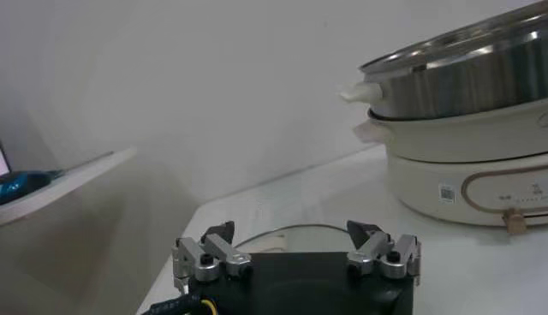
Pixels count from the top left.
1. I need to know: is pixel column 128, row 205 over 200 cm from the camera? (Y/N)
N
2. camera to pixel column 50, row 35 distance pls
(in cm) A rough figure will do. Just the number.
67
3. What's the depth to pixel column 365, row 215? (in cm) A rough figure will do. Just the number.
45
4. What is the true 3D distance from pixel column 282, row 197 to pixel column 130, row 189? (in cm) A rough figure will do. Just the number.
44
